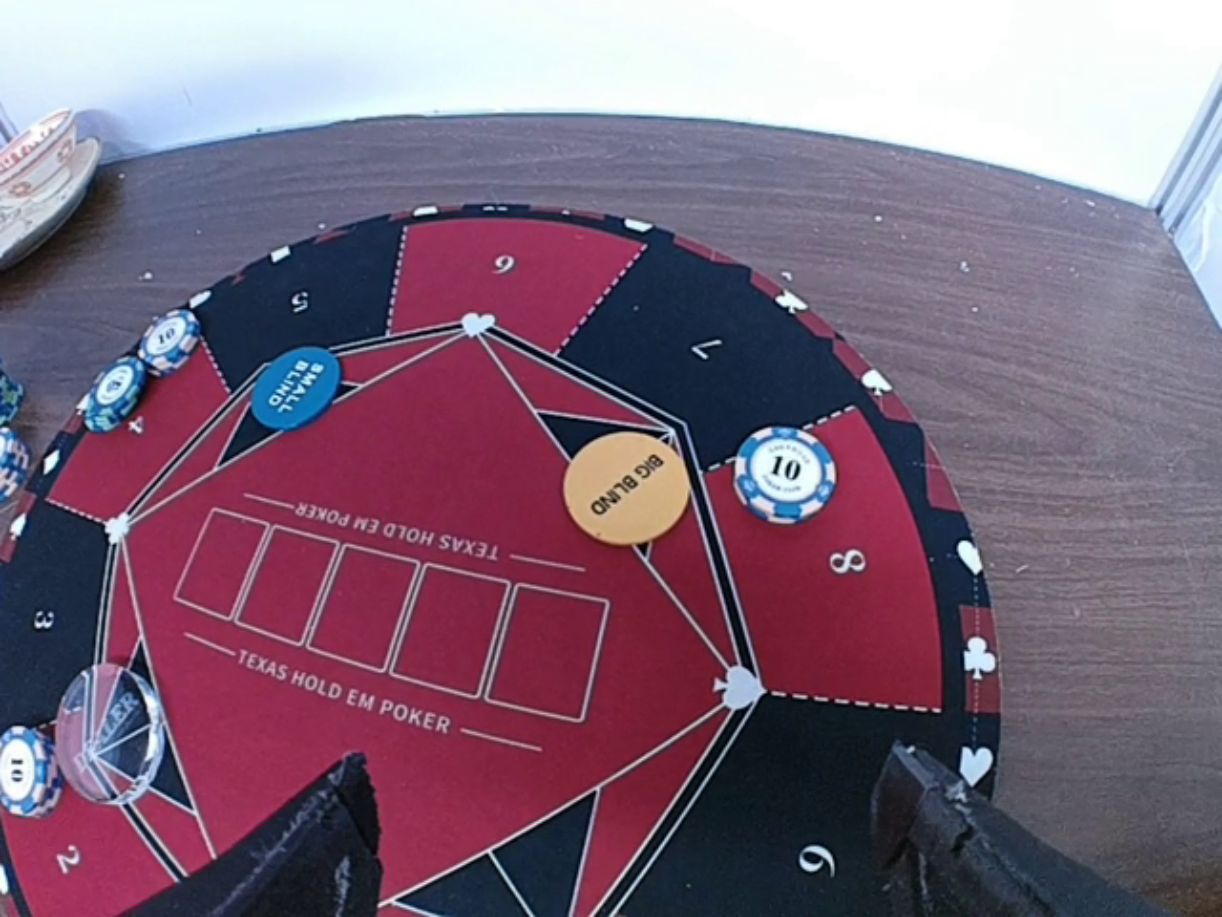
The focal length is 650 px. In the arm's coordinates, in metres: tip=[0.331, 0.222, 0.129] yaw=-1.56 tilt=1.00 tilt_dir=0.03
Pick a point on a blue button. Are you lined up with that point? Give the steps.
Blue button: at (298, 383)
Where the gripper would land if it went straight down: (643, 817)
Error right in the picture ≈ -0.159 m
Error up in the picture ≈ 0.183 m
Picture right, in the arm's axes = (cos(yaw), sin(yaw)) = (cos(-1.56), sin(-1.56)) = (0.011, -1.000)
Picture up, in the arm's axes = (-sin(yaw), cos(yaw)) = (1.000, 0.011)
Move = error right · picture right + error up · picture up = -0.159 · (0.011, -1.000) + 0.183 · (1.000, 0.011) = (0.181, 0.161) m
Target = tip + move = (0.331, 0.222) + (0.181, 0.161) = (0.512, 0.383) m
Distance to move = √(0.181² + 0.161²) = 0.242 m
Lined up (within 0.02 m)? 0.242 ≥ 0.02, so no
